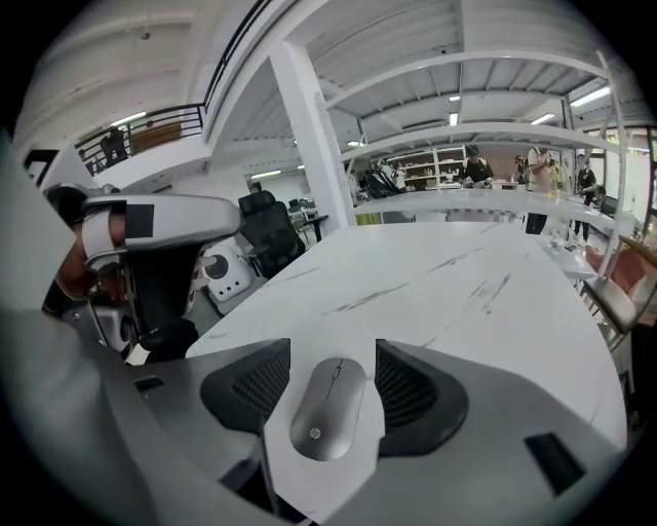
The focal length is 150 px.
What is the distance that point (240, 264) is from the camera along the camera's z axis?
3.438 feet

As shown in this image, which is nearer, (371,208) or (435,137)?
(435,137)

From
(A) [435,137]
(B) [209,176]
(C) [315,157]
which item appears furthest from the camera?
(B) [209,176]

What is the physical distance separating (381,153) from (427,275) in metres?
1.399

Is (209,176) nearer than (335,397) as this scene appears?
No

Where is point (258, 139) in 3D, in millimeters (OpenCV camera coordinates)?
(-1526, -2717, 2665)

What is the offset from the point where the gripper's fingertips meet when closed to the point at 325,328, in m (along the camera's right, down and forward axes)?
(0.003, 0.045, 0.119)

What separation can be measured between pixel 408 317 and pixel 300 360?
0.159 m

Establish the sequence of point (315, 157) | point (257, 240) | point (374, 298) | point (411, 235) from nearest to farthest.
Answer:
point (374, 298), point (411, 235), point (315, 157), point (257, 240)

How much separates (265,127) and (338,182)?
8.729 ft

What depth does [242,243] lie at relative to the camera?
12.709 feet

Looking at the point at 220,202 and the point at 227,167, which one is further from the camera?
the point at 227,167

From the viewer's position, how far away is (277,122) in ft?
7.437

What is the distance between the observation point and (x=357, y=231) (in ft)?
1.883

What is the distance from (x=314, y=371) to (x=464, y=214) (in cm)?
242.7

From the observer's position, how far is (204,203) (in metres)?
0.073

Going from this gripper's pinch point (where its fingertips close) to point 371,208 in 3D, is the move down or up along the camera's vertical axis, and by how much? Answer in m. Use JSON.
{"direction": "up", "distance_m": 0.465}

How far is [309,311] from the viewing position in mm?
266

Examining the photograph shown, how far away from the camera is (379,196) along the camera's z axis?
1331 mm

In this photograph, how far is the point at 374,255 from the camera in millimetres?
379

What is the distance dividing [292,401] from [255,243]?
1242mm

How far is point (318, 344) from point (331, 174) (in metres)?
1.154

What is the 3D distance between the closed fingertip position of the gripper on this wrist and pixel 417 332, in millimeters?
144

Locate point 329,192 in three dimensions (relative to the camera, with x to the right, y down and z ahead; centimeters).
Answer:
(0.5, -53.8, 110.5)

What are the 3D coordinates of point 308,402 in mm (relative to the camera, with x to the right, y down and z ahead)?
(-19, 131, 117)

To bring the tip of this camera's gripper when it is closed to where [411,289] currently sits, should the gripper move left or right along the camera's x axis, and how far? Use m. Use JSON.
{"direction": "right", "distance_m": 0.148}

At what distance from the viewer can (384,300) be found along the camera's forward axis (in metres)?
0.242
